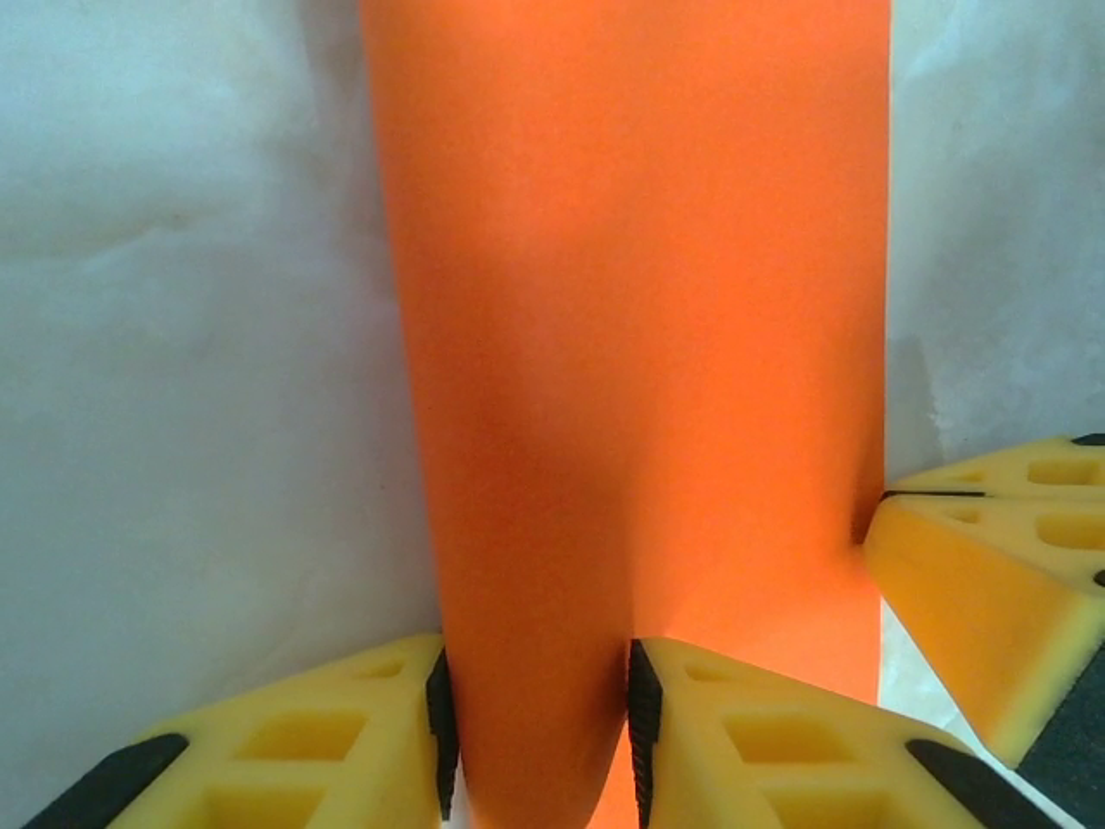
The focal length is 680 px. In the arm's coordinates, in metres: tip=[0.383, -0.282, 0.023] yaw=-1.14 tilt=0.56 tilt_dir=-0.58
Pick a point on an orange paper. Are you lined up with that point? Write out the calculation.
Orange paper: at (634, 190)
Spot straight below the gripper: (546, 668)
Offset right in the image ≈ 0.010 m
Offset up in the image ≈ 0.063 m
Image right, in the arm's axes = (cos(yaw), sin(yaw)) = (cos(-1.14), sin(-1.14)) = (0.418, -0.909)
Image up, in the arm's axes = (-sin(yaw), cos(yaw)) = (0.909, 0.418)
Move = offset right × image right + offset up × image up = 0.010 × (0.418, -0.909) + 0.063 × (0.909, 0.418) = (0.061, 0.017) m
New position = tip + move = (0.383, -0.282) + (0.061, 0.017) = (0.444, -0.265) m
Distance to move = √(0.061² + 0.017²) = 0.063 m
Lined up (within 0.02 m)? 0.063 ≥ 0.02, so no
